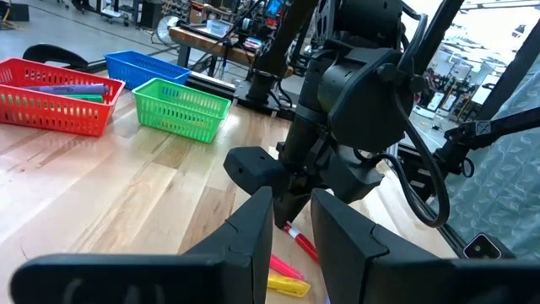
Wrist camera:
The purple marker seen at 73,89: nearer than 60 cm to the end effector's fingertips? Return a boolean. True
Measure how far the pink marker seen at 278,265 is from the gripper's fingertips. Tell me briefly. Distance is 20.5 cm.
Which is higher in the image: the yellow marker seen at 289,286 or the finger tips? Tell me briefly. In the image, the finger tips appear higher than the yellow marker seen at 289,286.
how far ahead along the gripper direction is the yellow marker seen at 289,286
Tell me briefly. Looks like 11.2 cm.
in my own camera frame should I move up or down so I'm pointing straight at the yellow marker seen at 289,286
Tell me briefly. Down.
